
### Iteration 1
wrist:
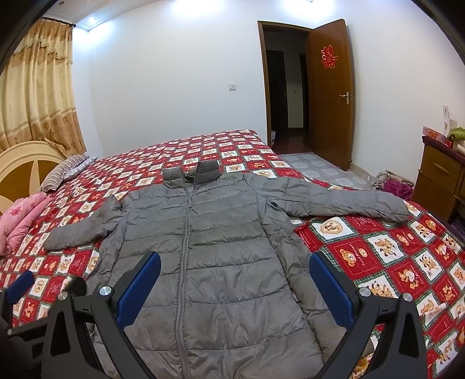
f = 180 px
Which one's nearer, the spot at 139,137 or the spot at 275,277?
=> The spot at 275,277, it seems.
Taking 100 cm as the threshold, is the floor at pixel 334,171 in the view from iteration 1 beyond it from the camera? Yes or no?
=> yes

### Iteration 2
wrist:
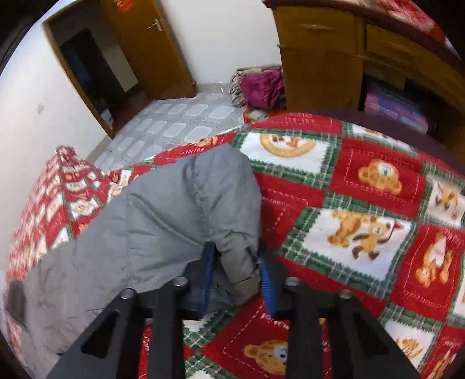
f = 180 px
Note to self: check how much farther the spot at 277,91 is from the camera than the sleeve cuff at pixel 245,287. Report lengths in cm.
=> Looks like 81.2 cm.

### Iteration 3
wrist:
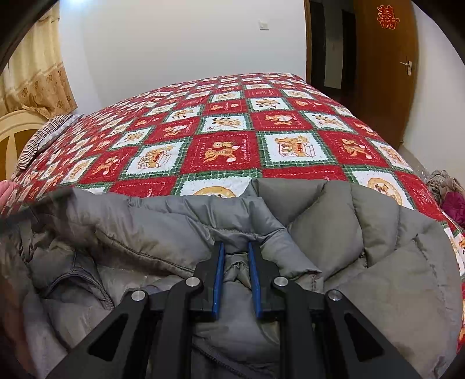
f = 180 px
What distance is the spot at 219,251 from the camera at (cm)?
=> The depth is 10.0 cm.
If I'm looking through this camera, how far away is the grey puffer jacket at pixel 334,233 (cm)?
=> That's 9.5 cm.
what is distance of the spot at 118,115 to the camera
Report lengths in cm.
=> Estimated at 50.7 cm.
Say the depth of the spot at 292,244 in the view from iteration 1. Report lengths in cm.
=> 31.1 cm, roughly.
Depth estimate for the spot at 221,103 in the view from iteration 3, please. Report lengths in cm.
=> Its depth is about 38.3 cm.

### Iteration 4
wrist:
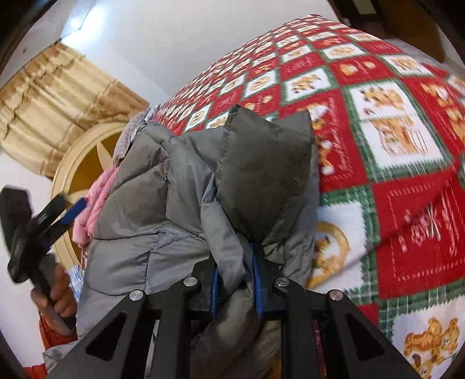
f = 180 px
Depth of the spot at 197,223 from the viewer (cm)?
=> The spot at 197,223 sits about 16.2 cm away.
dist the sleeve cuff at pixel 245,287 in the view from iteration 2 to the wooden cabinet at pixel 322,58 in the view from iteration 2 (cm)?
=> That's roughly 61.0 cm.

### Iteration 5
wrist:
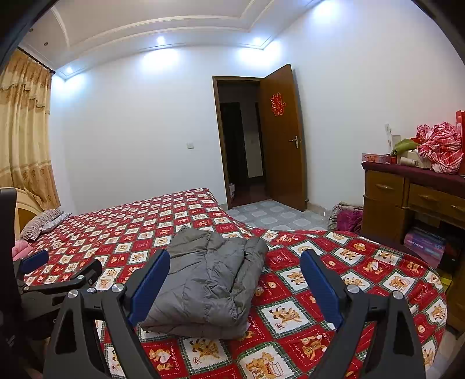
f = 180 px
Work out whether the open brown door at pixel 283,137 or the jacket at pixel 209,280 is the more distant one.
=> The open brown door is more distant.
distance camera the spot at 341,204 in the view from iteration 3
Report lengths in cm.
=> Roughly 10.6 cm.
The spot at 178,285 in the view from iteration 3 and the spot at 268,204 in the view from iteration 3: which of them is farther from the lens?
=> The spot at 268,204 in the view from iteration 3.
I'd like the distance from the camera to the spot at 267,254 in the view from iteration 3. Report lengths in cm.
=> It's roughly 9.7 cm from the lens.
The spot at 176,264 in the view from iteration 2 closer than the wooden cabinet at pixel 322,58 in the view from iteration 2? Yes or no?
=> yes
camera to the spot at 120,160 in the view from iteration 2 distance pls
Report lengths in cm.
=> Around 133.0 cm.
